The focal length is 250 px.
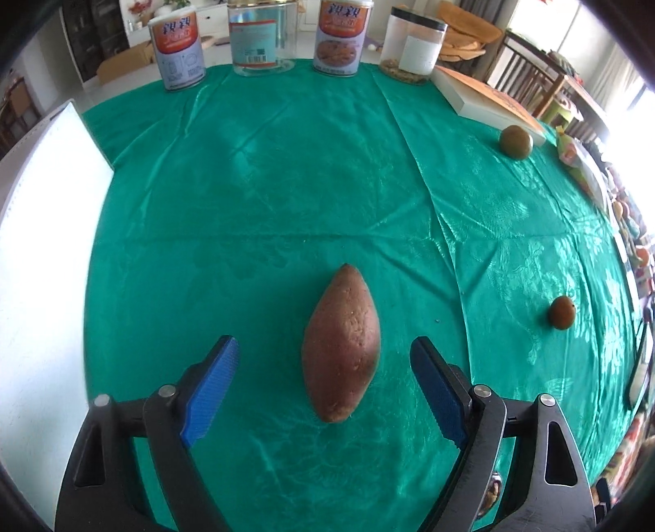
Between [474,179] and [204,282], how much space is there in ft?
0.847

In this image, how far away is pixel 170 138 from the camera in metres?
0.194

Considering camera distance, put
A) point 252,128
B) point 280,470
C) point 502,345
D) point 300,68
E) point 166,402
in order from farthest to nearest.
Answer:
point 300,68
point 252,128
point 502,345
point 280,470
point 166,402

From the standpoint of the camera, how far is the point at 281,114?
0.216 m

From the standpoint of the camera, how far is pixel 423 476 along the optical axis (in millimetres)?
113

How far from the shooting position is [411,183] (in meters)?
0.196

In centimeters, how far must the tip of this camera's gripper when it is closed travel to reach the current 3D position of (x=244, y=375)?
5.2

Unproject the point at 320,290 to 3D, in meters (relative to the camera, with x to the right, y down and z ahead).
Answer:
(-0.002, 0.012, 0.154)

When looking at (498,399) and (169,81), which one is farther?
(169,81)

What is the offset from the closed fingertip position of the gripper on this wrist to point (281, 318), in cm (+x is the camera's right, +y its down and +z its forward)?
(-2.5, -0.7, 1.5)

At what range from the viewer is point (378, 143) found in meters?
0.211

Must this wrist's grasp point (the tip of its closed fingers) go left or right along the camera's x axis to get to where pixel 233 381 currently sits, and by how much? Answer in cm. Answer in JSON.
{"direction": "left", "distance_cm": 5.2}

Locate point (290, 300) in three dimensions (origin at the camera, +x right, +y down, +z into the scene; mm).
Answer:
(-20, 18, 150)

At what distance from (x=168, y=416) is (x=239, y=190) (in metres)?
0.160

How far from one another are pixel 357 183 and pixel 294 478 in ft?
0.686

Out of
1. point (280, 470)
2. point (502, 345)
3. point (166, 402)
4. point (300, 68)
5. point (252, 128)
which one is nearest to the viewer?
point (166, 402)

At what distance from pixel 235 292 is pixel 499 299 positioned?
19.4cm

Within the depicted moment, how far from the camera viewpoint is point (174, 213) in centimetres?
16.4

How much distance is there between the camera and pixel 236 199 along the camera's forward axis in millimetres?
173

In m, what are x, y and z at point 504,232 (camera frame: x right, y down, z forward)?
(0.169, -0.036, 0.192)

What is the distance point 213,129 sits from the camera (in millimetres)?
201

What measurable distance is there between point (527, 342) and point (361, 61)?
0.430m

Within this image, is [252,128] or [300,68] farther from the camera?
[300,68]

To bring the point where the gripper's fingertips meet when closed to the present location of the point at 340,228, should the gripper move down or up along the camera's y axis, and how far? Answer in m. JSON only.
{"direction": "up", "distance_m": 0.064}

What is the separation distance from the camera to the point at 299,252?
0.162 metres

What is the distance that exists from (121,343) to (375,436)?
0.174 m

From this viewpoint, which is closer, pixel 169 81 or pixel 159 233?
pixel 159 233
